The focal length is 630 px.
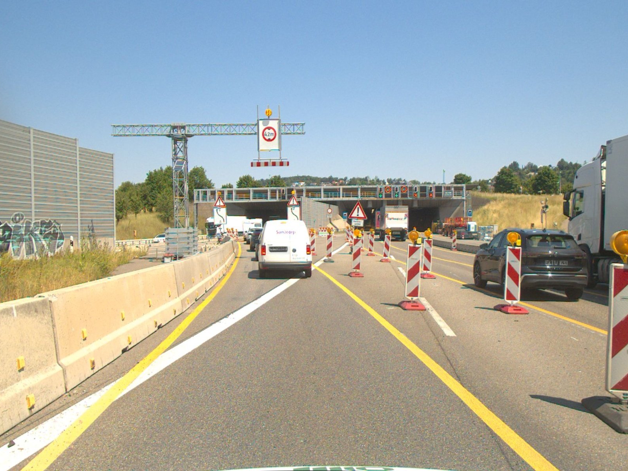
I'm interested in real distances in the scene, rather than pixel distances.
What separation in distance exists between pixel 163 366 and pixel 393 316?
5.04 meters

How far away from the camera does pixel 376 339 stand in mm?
9078

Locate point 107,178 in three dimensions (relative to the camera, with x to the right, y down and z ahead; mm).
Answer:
(-11927, -3144, 36455)

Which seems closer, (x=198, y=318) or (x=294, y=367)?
(x=294, y=367)

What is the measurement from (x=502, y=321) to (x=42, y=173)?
2532cm

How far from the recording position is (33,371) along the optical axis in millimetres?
5461

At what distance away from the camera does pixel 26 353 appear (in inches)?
208

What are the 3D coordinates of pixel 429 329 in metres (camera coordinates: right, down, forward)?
(1.83, 1.43, 10.09)

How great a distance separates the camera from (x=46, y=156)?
30448 millimetres

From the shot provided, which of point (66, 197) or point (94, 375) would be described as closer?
point (94, 375)

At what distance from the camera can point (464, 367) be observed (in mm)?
7350

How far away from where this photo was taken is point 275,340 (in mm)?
8964

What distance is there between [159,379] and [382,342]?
11.2ft

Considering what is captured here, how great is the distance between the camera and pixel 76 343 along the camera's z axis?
6541mm

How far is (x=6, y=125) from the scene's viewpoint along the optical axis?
27.2 m

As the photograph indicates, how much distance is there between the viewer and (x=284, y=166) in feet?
110

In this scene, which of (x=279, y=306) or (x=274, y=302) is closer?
(x=279, y=306)

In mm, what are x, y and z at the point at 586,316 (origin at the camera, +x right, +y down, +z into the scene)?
(5173, 1460, 12088)

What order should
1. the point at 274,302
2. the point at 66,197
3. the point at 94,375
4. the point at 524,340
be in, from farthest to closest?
the point at 66,197 → the point at 274,302 → the point at 524,340 → the point at 94,375

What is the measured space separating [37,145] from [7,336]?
27345 millimetres

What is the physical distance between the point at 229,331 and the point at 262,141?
80.1ft

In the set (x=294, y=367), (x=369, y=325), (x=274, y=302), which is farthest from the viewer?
(x=274, y=302)

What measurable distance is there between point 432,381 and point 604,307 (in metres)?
8.52
